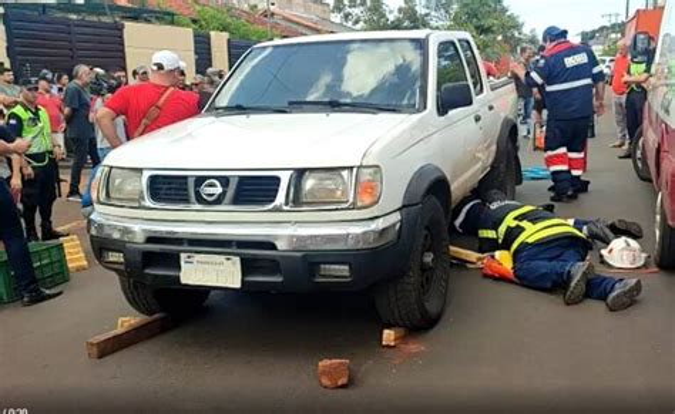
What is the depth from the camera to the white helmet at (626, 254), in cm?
542.2
